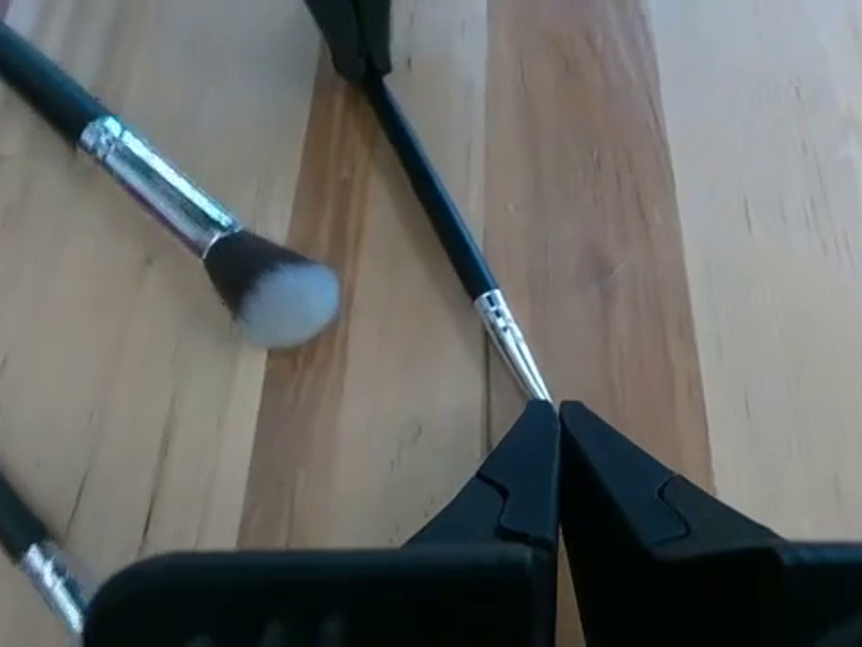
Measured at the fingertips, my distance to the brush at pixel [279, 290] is 5.8 cm.
